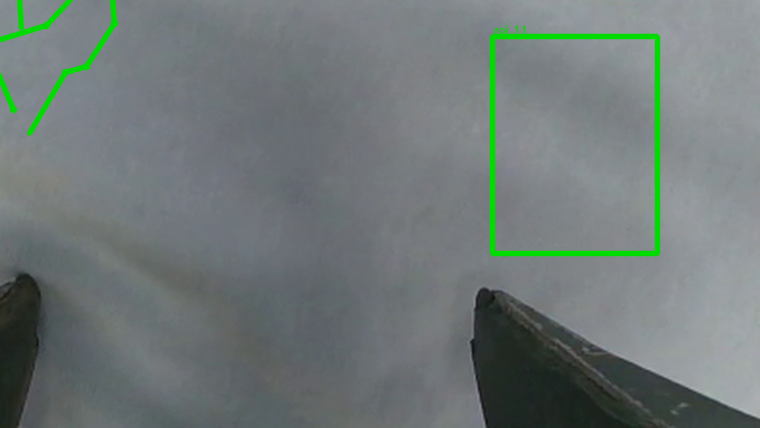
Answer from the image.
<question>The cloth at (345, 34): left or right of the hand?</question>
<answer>Right</answer>
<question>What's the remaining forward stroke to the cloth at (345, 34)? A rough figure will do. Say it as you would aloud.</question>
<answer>Four centimetres</answer>
